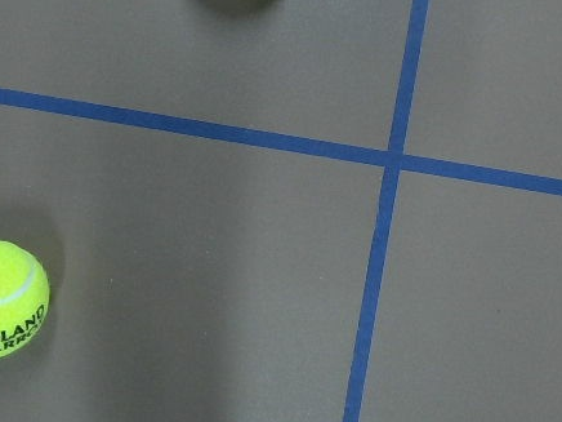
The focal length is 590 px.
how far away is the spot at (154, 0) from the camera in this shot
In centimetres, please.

about 37.9 centimetres

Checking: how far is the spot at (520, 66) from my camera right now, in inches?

about 15.0 inches

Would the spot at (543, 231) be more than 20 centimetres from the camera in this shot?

yes

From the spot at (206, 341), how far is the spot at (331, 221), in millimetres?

about 112 millimetres

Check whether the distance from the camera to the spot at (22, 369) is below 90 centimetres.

yes

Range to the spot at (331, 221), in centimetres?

about 38.3 centimetres

